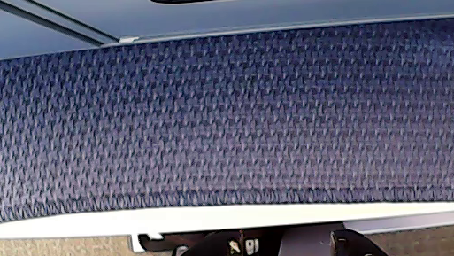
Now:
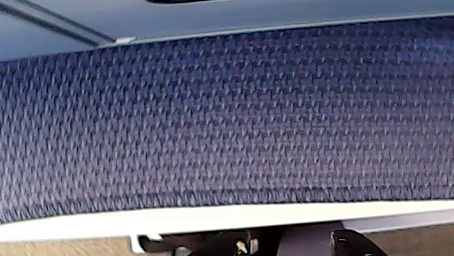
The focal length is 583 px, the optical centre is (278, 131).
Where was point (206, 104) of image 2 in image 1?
[210, 104]
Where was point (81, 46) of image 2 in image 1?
[85, 45]
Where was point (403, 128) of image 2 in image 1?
[407, 130]
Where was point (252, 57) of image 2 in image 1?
[256, 57]
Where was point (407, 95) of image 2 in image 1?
[410, 96]
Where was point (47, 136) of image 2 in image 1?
[50, 135]
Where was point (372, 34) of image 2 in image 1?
[375, 35]
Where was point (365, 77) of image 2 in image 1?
[368, 78]
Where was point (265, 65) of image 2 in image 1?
[269, 66]
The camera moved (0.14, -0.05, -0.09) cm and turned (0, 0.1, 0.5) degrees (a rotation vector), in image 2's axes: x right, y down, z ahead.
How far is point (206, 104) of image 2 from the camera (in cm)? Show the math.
In image 1: (210, 104)
Lens distortion: small
With the camera's turn undone = (210, 104) rotated by (0, -0.1, -0.5) degrees = (209, 105)
Shift in x = 209 − 206 = 3 px, too small to triangulate
Depth by eye ≈ 31.6 cm
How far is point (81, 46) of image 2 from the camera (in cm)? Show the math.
In image 1: (85, 45)
Lens distortion: small
With the camera's turn undone = (85, 45) rotated by (0, -0.1, -0.5) degrees = (83, 47)
Shift in x = 83 − 81 = 2 px, too small to triangulate
Depth by eye ≈ 31.6 cm
